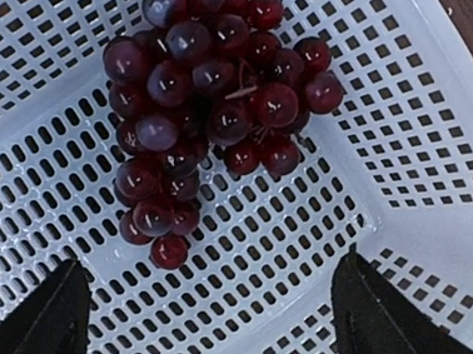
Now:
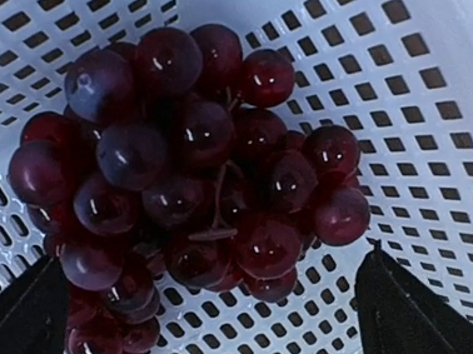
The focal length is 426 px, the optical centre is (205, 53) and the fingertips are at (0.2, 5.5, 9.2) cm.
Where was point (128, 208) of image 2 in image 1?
[182, 86]
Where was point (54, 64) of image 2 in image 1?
[127, 2]
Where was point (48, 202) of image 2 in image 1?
[131, 81]
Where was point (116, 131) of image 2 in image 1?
[180, 24]
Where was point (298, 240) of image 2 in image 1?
[295, 99]
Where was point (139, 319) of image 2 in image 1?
[185, 196]
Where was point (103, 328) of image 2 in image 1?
[160, 202]
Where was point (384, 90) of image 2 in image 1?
[339, 4]
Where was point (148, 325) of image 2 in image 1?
[191, 206]
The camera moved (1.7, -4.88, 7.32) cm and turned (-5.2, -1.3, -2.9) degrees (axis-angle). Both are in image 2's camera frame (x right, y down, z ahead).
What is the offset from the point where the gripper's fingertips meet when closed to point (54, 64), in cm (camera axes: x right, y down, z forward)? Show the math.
Same point in image 1: (127, 2)
Lens distortion: small
Corrected for the turn = (127, 2) rotated by (5.2, 1.3, 2.9) degrees = (140, -41)
Parallax in y = -41 - 64 = -105 px
Pixels from centre = -41 - 53 = -94 px
Depth = (focal length × move down - pixels from centre × move ahead) / parallax = (426 × (-4.88) - (-94) × 7.32) / (-105) = (-2078.88 - (-688.08)) / (-105) = -1390.8 / (-105) = 13.2 cm
Right of the camera ≈ -4.9 cm
Down from the camera ≈ 0.4 cm
Offset = (right, down, depth) - fingertips = (-4.9, 0.4, 13.2) - (0.2, 5.5, 9.2) = (-5.1, -5.1, 4.0) cm
Between the fingers? no
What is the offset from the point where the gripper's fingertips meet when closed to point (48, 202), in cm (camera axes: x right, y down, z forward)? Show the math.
Same point in image 1: (131, 81)
Lens distortion: too large to triangulate
Depth ≈ 11.0 cm
Right of the camera ≈ -4.5 cm
Down from the camera ≈ 4.2 cm
Offset = (right, down, depth) - fingertips = (-4.5, 4.2, 11.0) - (0.2, 5.5, 9.2) = (-4.7, -1.3, 1.8) cm
Between the fingers? no
